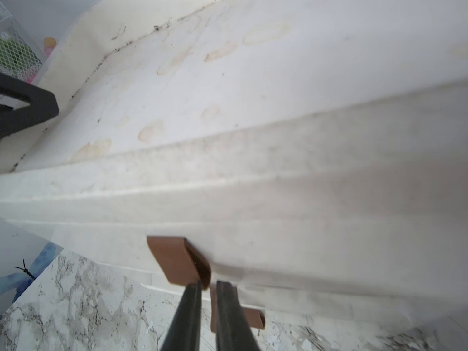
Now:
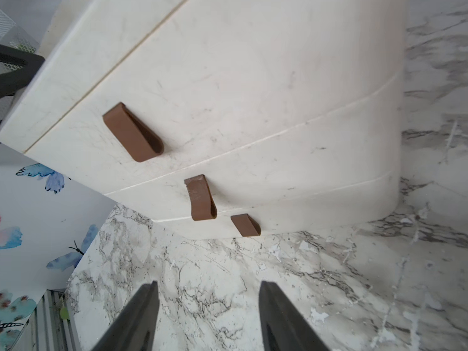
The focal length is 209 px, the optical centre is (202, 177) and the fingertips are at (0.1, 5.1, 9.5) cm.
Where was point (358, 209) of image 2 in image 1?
[370, 322]
